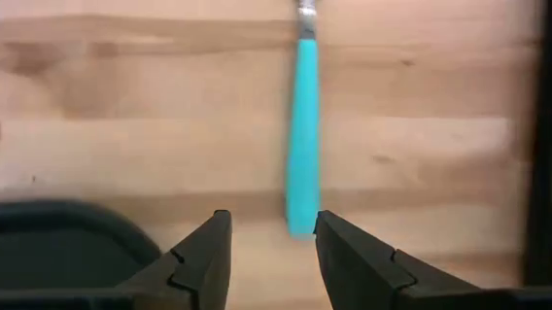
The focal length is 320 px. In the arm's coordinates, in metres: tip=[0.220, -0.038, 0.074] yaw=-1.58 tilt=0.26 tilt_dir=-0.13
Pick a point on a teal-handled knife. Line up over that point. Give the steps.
Teal-handled knife: at (303, 194)
Where the gripper would land: (264, 190)
Offset right in the picture ~ 0.023 m
Offset up in the picture ~ -0.002 m
Picture right, in the arm's axes = (cos(yaw), sin(yaw)) = (cos(-1.58), sin(-1.58)) = (-0.009, -1.000)
Picture up, in the arm's axes = (-sin(yaw), cos(yaw)) = (1.000, -0.009)
Move = offset right * picture right + offset up * picture up = 0.023 * (-0.009, -1.000) + (-0.002) * (1.000, -0.009) = (-0.002, -0.023) m
Goal = tip + move = (0.220, -0.038) + (-0.002, -0.023) = (0.218, -0.061) m
Distance to move = sqrt((-0.002)**2 + (-0.023)**2) = 0.023 m
Lined up before moving (within 0.02 m)? 0.023 >= 0.02, so no
